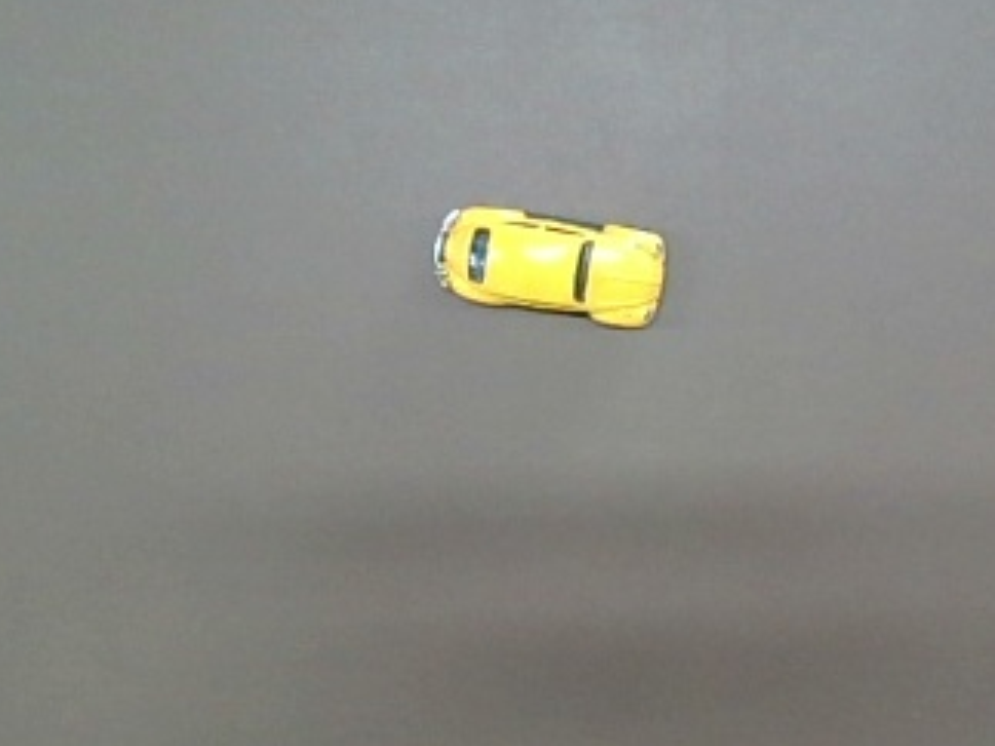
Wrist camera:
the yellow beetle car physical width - 4.4 centimeters
